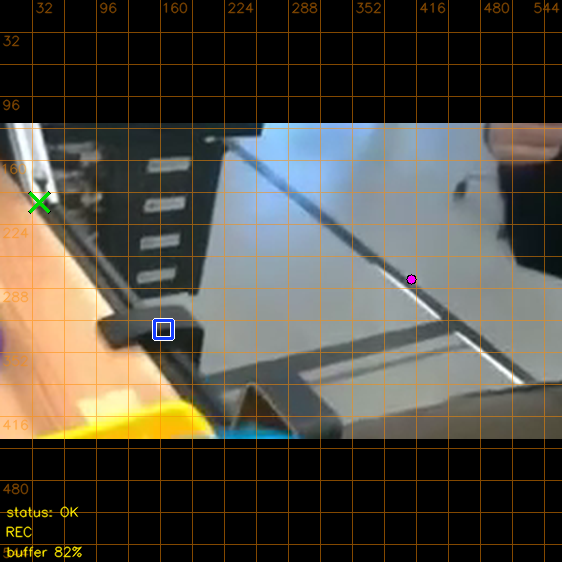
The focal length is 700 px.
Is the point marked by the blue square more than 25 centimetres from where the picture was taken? Yes
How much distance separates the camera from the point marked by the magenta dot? I'd say 233.7 centimetres.
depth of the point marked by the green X Looks like 54.4 centimetres.
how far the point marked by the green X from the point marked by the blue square That's roughly 18.9 centimetres.
